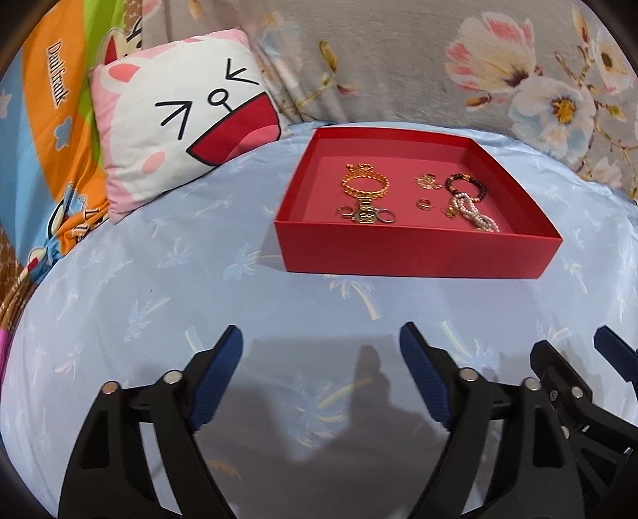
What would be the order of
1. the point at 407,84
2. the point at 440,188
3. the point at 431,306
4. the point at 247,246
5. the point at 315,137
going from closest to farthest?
the point at 431,306 < the point at 247,246 < the point at 440,188 < the point at 315,137 < the point at 407,84

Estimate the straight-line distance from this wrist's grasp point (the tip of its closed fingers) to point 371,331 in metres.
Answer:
0.041

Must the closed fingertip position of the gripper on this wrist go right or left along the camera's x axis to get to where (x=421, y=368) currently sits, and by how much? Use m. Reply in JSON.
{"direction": "right", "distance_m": 0.040}

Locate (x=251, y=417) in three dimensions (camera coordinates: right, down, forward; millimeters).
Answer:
(-38, 88, 113)

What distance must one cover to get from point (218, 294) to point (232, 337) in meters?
0.092

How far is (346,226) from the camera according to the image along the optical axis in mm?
155

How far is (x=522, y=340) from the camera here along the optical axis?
126mm

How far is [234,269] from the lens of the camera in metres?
0.199

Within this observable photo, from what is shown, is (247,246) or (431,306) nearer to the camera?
(431,306)

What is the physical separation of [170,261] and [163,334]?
86 mm

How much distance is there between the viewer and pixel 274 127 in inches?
15.69

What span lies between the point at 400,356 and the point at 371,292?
0.053m

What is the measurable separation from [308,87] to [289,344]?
48.5cm

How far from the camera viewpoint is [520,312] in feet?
0.469

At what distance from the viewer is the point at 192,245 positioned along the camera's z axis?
22.7cm

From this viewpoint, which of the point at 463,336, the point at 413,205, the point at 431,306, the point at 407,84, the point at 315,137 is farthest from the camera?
the point at 407,84

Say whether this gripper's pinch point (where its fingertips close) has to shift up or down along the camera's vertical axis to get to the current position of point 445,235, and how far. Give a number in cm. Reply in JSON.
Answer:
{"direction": "up", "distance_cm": 5.1}

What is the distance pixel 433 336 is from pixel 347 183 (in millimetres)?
209

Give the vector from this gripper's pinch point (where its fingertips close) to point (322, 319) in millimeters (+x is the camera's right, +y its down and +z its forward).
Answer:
(2, 5, 29)

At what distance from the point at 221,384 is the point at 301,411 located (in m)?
0.057

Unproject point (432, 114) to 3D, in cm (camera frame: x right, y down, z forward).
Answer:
(22.0, -28.0, 37.8)

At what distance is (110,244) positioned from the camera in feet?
0.821

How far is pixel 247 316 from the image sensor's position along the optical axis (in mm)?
164

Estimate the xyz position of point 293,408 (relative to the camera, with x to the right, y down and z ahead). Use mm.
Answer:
(-14, 82, 117)

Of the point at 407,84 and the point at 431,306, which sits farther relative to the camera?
the point at 407,84

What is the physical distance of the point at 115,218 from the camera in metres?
0.295

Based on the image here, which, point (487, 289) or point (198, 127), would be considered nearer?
point (487, 289)
